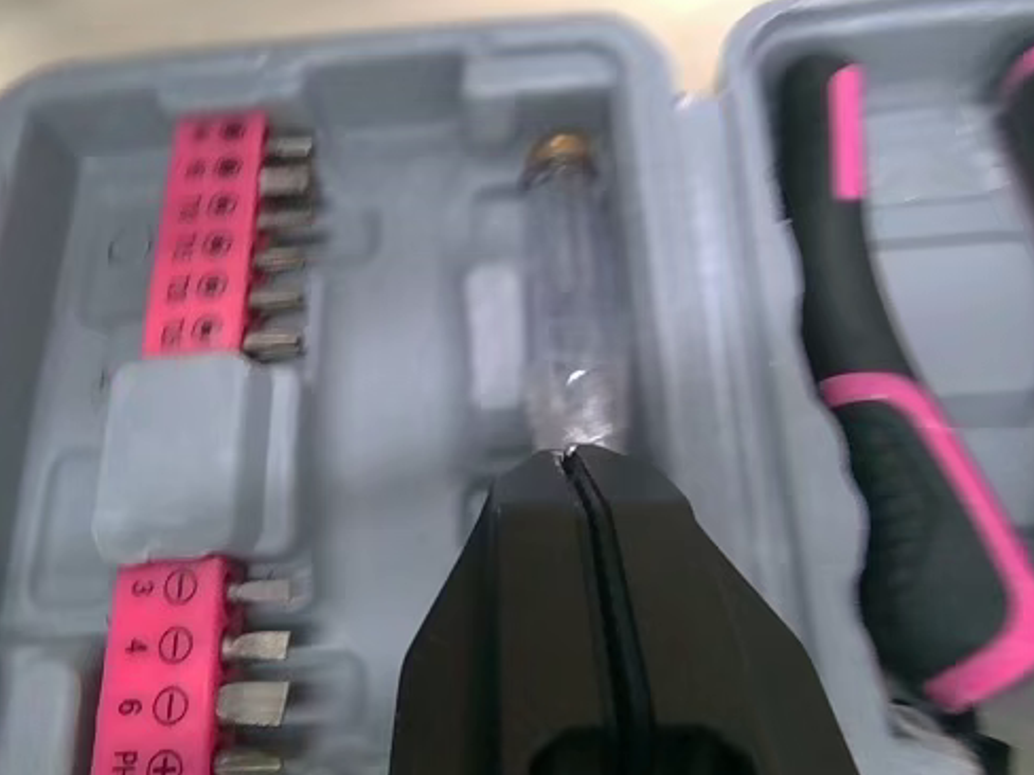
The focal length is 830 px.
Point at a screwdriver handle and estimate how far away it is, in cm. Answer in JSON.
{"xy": [963, 621], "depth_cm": 10.3}
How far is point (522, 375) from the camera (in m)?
0.14
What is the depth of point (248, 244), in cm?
13.7
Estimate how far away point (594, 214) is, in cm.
14.6
